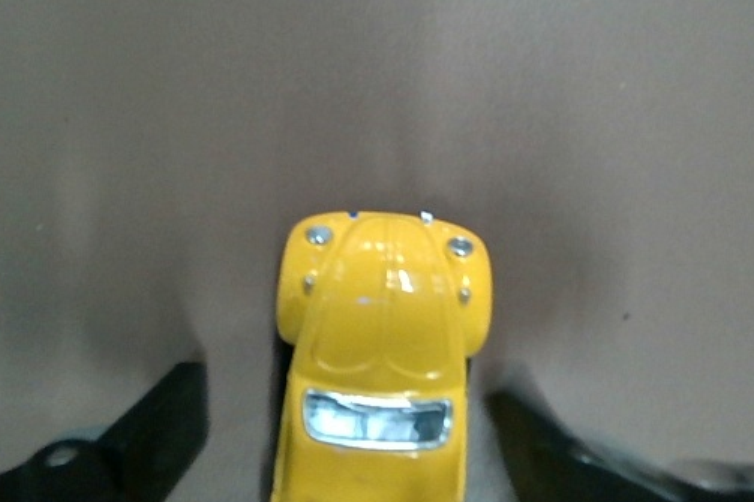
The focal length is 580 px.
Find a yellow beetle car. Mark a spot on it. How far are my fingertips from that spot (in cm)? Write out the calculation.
Where the fingertips would meet: pixel (353, 378), depth ~ 16.4 cm
Yellow beetle car: pixel (382, 307), depth ~ 10.9 cm
Forward = object depth - fingertip depth = 10.9 - 16.4 = -5.5 cm
Right of the fingertips ~ 0.9 cm
Down from the fingertips ~ -3.3 cm
Distance = sqrt(forward**2 + right**2 + down**2) = sqrt((-5.5)**2 + 0.9**2 + (-3.3)**2) = 6.5 cm
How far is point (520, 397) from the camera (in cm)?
13.2
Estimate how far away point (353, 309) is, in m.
0.109
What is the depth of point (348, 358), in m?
0.109
